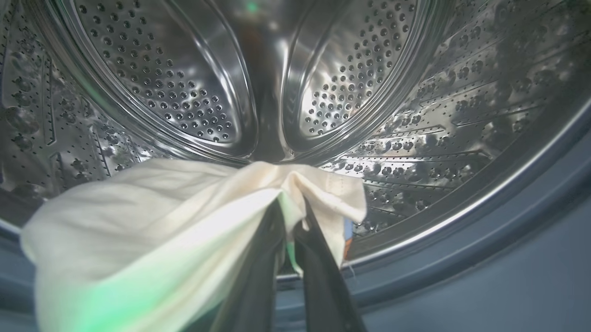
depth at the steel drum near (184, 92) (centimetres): 33
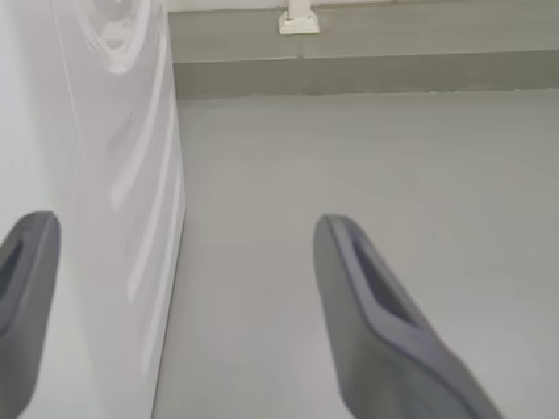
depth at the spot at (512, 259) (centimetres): 84
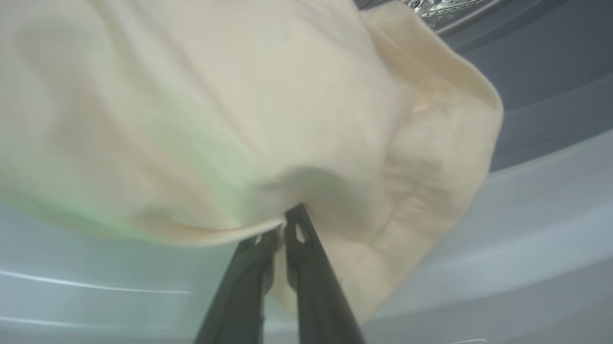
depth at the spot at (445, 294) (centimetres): 15
